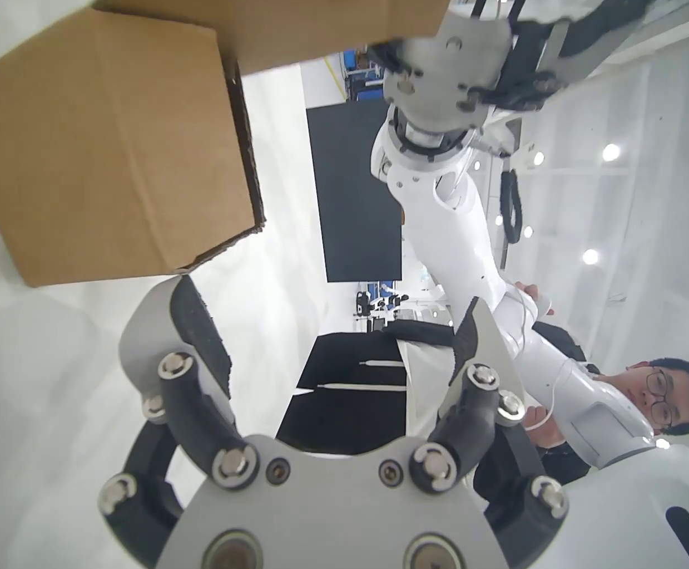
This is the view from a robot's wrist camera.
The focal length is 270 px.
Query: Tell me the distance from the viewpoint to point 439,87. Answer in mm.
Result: About 146 millimeters
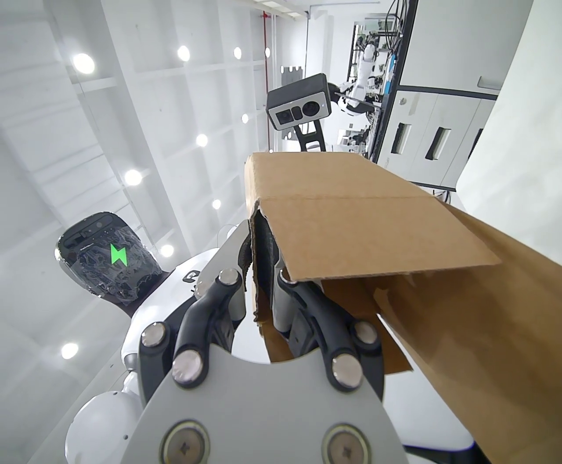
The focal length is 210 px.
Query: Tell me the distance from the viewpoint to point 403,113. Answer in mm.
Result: About 736 millimeters
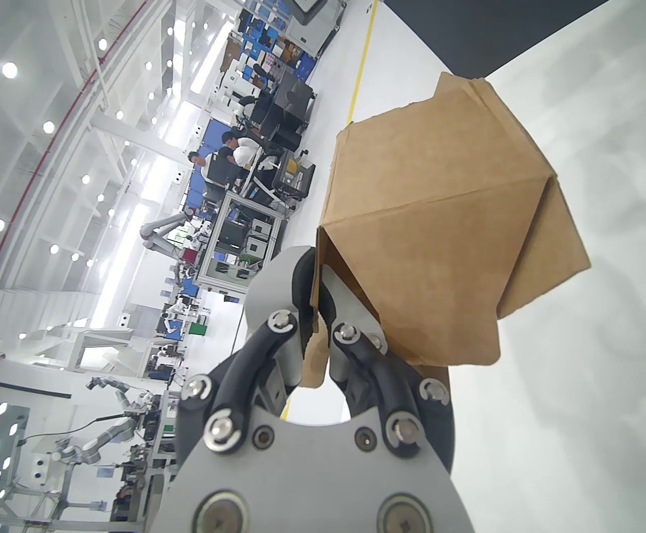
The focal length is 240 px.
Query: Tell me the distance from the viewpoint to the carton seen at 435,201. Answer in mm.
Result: About 86 millimeters
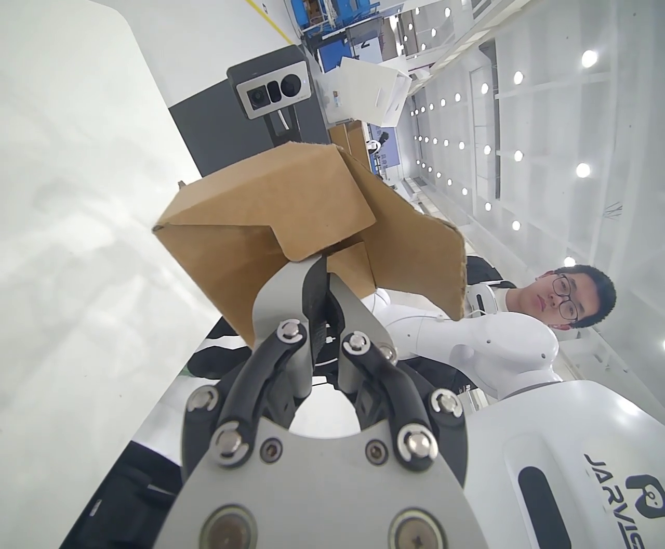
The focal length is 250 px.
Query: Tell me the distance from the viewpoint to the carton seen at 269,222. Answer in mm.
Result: About 95 millimeters
